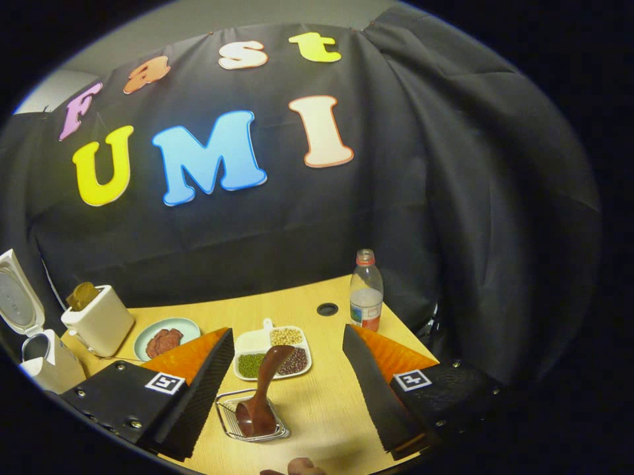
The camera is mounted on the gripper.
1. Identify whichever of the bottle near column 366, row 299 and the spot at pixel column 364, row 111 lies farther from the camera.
The spot at pixel column 364, row 111, it's more distant.
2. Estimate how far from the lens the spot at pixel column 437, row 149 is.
Estimated at 0.542 meters.
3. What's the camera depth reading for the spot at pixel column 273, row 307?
That's 0.553 meters.
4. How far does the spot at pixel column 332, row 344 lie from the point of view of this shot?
Roughly 0.397 meters from the viewpoint.
